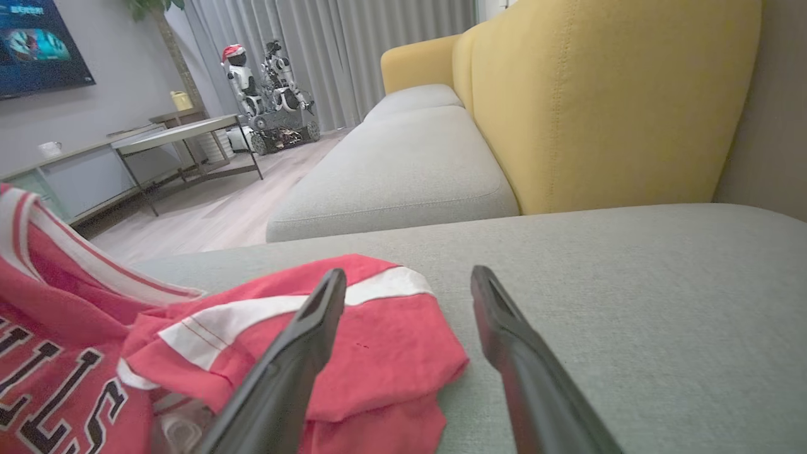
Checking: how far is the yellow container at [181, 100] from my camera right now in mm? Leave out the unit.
2716
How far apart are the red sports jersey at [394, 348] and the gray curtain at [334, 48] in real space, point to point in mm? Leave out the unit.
3968
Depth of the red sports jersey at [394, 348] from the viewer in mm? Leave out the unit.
199
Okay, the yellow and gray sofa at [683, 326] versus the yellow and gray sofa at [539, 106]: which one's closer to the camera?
yellow and gray sofa at [683, 326]
